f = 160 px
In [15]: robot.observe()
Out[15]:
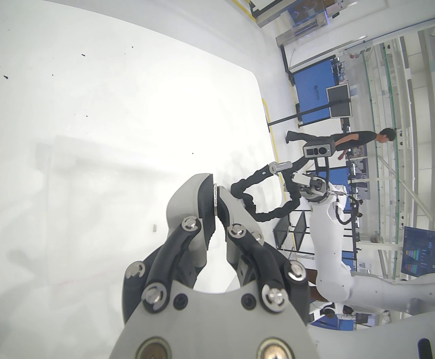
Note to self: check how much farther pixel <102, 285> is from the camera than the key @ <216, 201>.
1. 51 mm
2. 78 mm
2
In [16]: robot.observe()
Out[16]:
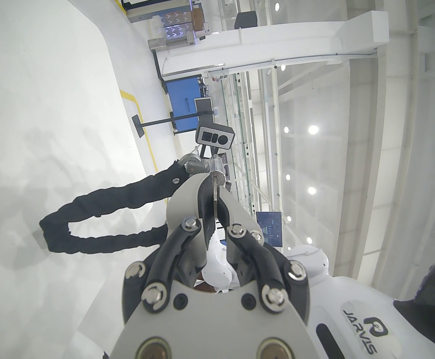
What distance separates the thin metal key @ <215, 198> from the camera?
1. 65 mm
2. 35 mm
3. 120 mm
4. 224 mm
3
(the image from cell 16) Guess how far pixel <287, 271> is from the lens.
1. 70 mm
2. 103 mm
1
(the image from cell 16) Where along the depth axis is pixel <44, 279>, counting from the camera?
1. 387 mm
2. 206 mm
2
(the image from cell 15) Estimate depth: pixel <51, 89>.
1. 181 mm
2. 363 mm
1
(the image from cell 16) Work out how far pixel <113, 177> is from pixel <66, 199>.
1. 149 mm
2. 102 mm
1
